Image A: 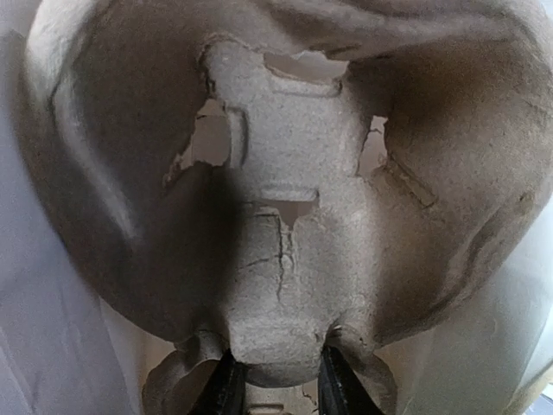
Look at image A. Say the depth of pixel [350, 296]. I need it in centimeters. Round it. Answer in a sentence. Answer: The scene depth at pixel [350, 296] is 8 cm.
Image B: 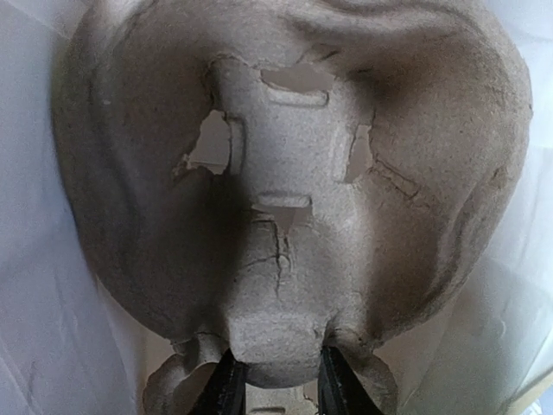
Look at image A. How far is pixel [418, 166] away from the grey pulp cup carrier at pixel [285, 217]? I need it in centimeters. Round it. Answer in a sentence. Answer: Pixel [418, 166] and the grey pulp cup carrier at pixel [285, 217] sit about 5 cm from each other.
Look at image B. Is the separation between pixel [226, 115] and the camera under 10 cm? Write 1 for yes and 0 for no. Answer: 1
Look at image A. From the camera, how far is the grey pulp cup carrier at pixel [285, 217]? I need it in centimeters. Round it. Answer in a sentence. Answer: The camera is separated from the grey pulp cup carrier at pixel [285, 217] by 10 cm.
